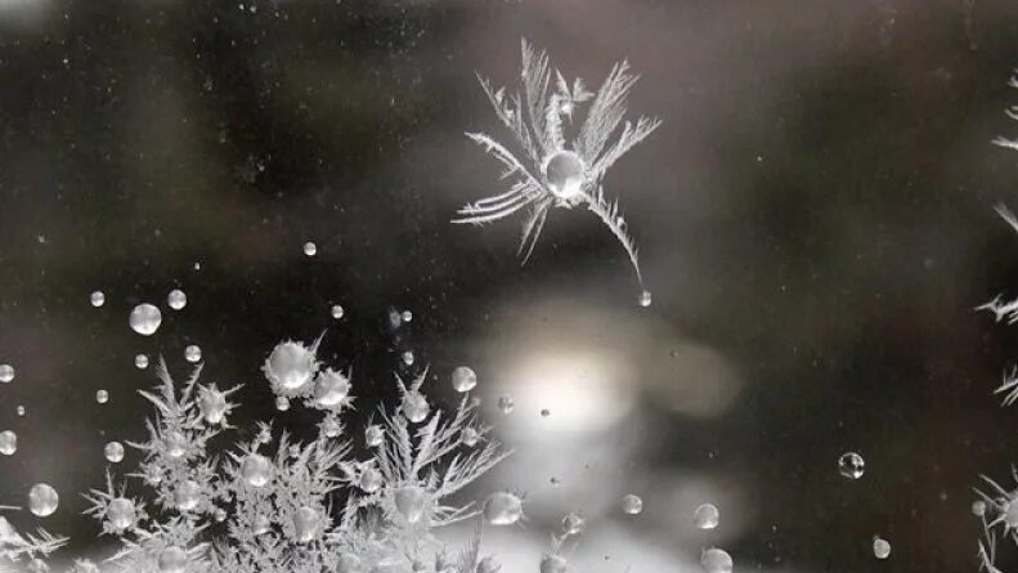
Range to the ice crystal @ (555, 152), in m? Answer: ~0.147 metres
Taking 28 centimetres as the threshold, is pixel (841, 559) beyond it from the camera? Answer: no
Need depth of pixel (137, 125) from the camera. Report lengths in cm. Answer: ~15.4 centimetres
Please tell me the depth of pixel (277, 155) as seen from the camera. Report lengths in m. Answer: ~0.152 metres
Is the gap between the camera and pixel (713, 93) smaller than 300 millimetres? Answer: yes
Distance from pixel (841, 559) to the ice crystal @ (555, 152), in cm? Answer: ~3.9 centimetres
